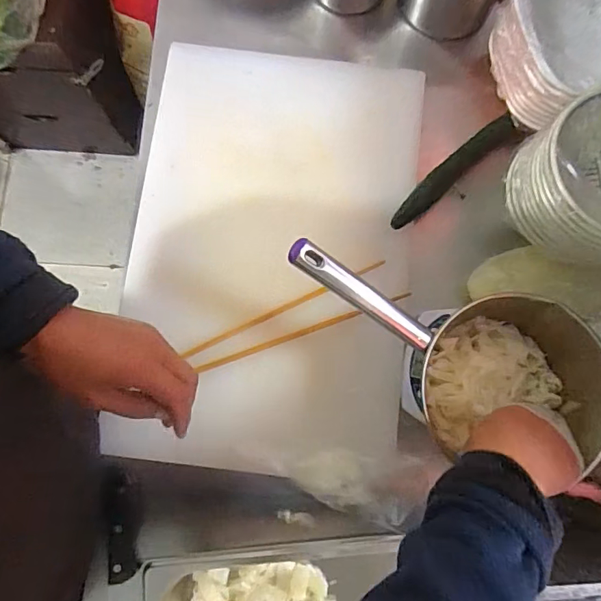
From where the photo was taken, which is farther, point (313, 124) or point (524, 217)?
point (313, 124)

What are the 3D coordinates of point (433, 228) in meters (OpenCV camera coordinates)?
(0.191, -0.102, 0.679)

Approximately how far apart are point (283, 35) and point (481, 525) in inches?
28.96

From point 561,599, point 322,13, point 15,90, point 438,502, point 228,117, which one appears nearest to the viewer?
point 438,502

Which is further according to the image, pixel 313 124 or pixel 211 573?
pixel 313 124

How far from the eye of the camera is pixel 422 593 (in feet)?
0.924

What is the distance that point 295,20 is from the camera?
723 millimetres

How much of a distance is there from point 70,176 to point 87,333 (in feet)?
4.110

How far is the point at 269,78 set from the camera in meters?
0.649

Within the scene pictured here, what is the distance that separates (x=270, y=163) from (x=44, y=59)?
68.7cm

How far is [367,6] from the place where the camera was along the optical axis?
0.681 meters

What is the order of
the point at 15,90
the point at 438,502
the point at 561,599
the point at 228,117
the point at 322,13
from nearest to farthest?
the point at 438,502
the point at 561,599
the point at 228,117
the point at 322,13
the point at 15,90

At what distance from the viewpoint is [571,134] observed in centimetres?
52.9

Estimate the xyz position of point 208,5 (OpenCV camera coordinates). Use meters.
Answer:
(-0.145, -0.467, 0.749)

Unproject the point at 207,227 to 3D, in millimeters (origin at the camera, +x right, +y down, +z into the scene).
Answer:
(-120, -94, 610)

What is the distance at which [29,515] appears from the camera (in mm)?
523

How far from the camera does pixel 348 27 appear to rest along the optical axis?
28.31 inches

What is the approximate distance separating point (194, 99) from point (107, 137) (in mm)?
803

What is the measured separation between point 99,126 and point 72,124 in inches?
2.95

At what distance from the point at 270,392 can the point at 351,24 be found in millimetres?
556

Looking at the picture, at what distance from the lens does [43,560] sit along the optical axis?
0.527 metres

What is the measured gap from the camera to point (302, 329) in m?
0.581

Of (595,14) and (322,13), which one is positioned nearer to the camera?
(595,14)
